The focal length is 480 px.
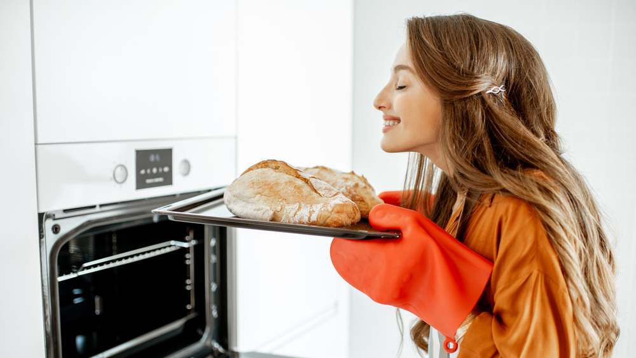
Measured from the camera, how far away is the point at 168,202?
120 cm

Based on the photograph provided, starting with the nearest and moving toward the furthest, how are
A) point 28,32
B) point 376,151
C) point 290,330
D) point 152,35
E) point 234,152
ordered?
1. point 28,32
2. point 152,35
3. point 234,152
4. point 290,330
5. point 376,151

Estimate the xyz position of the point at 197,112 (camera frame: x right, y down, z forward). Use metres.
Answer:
(-0.31, -0.17, 1.24)

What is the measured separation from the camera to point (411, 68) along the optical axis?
86cm

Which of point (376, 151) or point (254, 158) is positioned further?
point (376, 151)

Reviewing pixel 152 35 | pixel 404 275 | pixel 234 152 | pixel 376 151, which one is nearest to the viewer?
pixel 404 275

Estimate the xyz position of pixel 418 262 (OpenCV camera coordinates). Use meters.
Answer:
(0.16, 0.13, 0.75)

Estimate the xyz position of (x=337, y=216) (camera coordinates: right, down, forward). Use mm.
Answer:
(31, 60, 777)

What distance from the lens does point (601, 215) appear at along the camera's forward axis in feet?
2.84

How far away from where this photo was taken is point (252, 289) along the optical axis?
1450mm

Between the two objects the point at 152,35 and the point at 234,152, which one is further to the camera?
the point at 234,152

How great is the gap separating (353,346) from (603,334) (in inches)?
61.9

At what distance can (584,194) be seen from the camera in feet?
2.66

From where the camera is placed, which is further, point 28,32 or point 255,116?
point 255,116

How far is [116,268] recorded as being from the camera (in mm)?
1224

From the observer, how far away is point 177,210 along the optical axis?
2.77 feet

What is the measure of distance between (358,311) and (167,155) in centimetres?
136

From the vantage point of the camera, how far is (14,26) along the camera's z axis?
2.84ft

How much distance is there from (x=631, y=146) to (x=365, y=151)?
99 cm

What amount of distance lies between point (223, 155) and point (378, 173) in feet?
3.12

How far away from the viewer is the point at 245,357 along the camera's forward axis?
1.21 metres

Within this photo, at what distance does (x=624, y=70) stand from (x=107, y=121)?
5.40ft

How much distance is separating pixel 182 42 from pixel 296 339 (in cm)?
107
